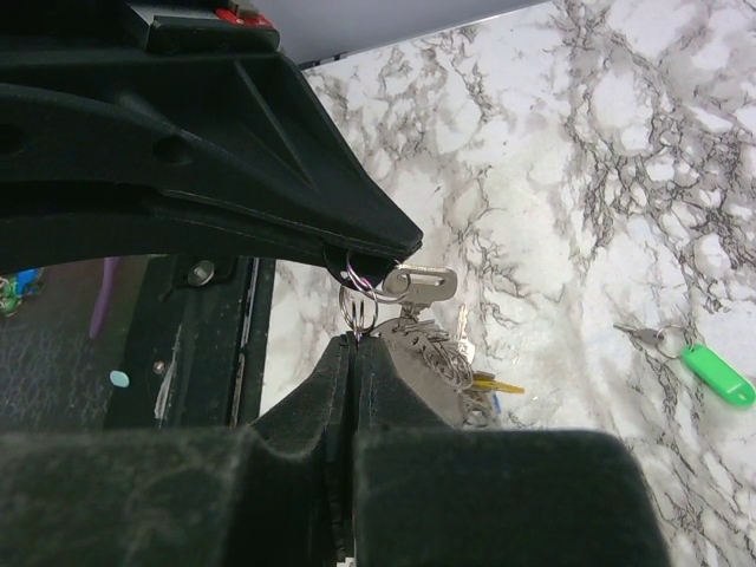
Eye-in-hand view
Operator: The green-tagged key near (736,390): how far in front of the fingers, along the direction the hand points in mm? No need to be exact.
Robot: About 56mm.
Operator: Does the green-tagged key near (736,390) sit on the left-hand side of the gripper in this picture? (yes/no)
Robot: No.
